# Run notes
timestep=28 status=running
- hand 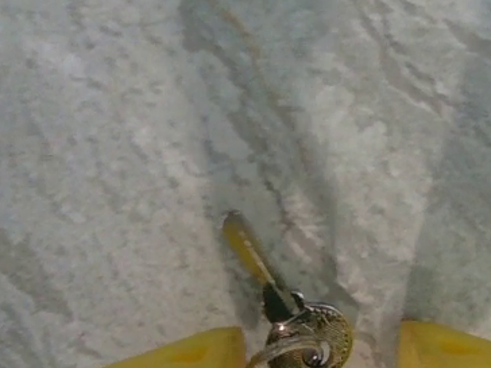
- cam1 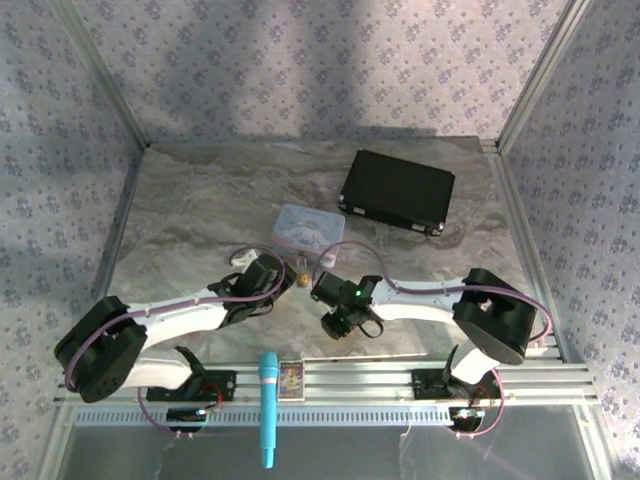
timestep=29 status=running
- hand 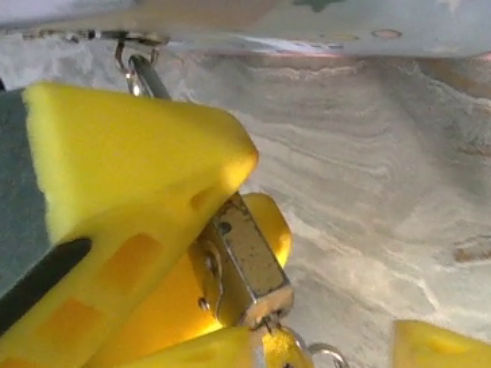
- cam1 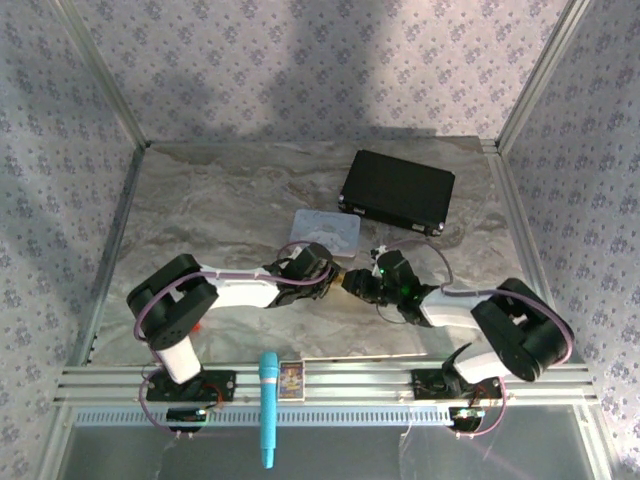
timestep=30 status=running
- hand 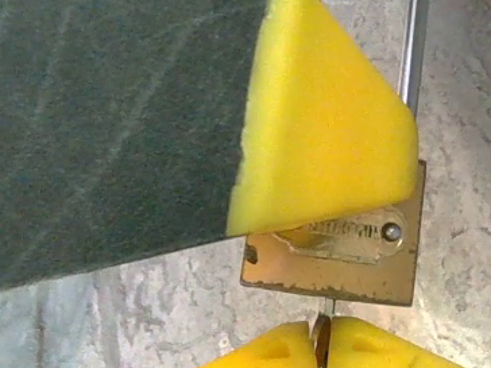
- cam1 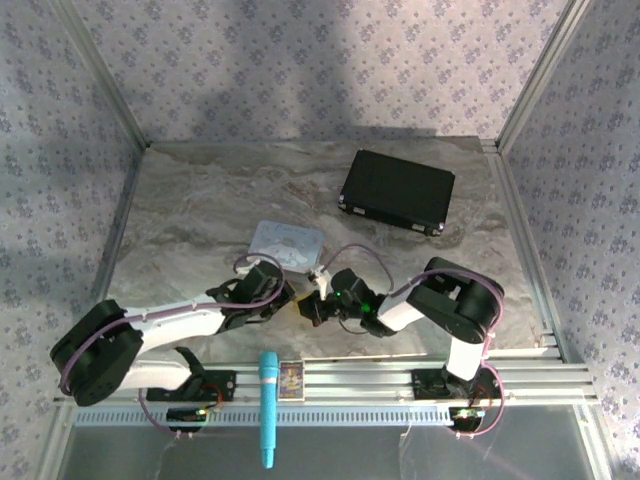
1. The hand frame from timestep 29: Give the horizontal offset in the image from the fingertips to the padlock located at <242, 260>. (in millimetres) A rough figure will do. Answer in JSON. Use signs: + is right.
{"right_mm": -14}
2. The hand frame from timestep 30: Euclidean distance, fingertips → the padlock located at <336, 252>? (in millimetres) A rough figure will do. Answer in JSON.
{"value_mm": 19}
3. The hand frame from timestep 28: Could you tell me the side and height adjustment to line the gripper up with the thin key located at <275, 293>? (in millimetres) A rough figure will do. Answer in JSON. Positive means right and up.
{"right_mm": -8, "up_mm": 11}
